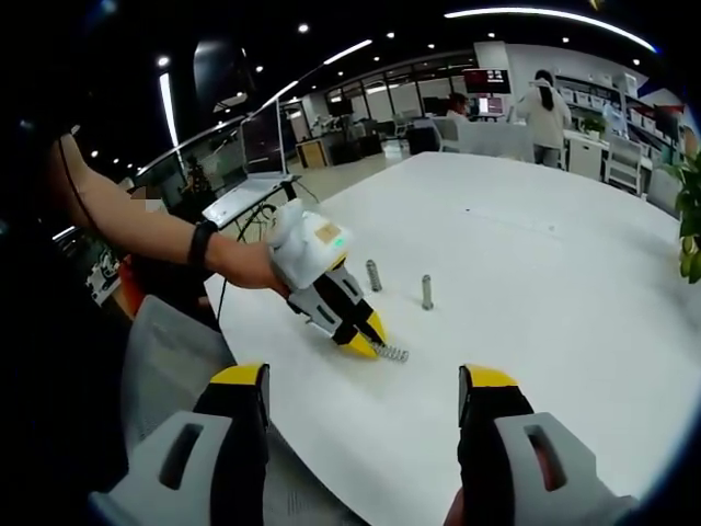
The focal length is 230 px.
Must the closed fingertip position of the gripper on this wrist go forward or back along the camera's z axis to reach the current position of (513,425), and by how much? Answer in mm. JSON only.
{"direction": "back", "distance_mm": 84}

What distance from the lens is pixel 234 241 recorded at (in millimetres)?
246

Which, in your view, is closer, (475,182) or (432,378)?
(432,378)

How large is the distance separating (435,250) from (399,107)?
5.958m

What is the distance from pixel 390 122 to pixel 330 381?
19.599 ft

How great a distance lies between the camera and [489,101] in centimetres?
215.7

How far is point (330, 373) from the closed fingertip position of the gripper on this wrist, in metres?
0.175

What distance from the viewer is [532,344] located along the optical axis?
22.4 centimetres

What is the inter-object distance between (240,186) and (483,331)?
0.866m

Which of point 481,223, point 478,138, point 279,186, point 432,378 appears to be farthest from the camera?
point 478,138

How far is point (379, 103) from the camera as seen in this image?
4831mm

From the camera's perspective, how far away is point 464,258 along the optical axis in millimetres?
388

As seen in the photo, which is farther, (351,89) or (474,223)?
(351,89)

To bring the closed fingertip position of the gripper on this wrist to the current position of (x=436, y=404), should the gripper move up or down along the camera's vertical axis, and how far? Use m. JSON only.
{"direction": "down", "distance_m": 0.089}

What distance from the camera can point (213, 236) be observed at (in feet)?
0.786

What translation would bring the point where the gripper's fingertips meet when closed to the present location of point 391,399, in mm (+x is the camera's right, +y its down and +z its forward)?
(33, 88, 106)

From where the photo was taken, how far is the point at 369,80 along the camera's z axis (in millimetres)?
4518

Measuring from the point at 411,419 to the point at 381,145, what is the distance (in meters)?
5.719

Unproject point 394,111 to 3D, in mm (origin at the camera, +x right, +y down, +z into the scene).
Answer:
(896, -3946, 4852)

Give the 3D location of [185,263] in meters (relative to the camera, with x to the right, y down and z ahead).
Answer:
(-0.224, -0.005, 0.238)

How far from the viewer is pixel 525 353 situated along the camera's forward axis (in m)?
0.220

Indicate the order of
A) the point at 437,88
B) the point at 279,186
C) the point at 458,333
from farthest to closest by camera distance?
the point at 437,88
the point at 279,186
the point at 458,333

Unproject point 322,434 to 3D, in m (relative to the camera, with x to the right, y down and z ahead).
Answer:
(-0.042, 0.190, 0.212)

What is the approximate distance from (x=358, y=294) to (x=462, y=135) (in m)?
1.239

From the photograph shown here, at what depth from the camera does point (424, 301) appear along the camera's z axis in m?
0.320

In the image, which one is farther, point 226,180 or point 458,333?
point 226,180

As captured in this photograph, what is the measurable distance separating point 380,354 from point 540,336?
0.220m
